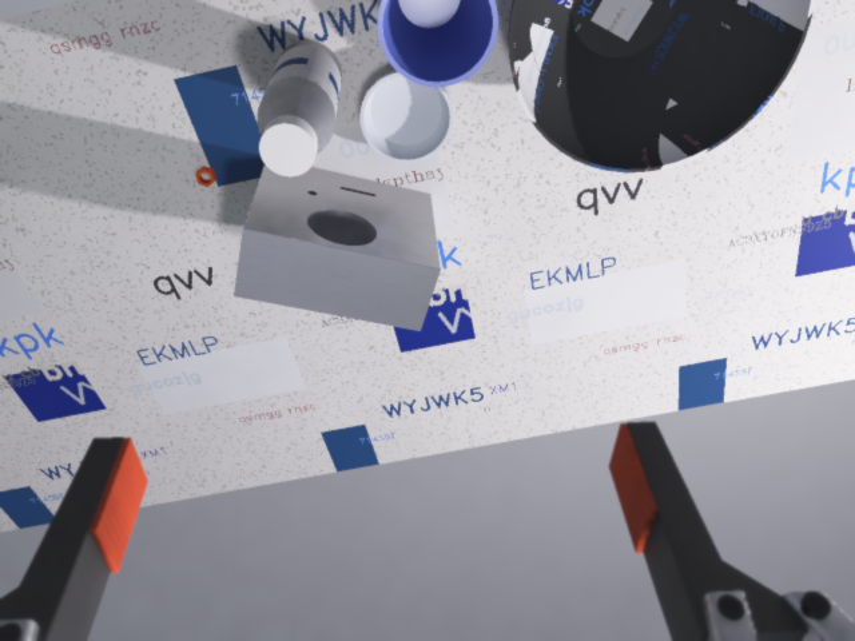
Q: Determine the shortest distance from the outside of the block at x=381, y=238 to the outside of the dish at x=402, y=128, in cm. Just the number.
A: 3
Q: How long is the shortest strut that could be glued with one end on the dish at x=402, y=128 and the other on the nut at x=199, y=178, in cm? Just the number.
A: 12
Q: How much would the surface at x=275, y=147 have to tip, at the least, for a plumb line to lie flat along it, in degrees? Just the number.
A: 90
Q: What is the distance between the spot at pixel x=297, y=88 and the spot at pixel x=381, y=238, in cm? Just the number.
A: 11
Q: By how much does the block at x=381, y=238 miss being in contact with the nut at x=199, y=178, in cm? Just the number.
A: 3
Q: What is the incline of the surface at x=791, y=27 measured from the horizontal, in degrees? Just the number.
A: 77
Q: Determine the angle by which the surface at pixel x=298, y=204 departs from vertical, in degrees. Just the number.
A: 0
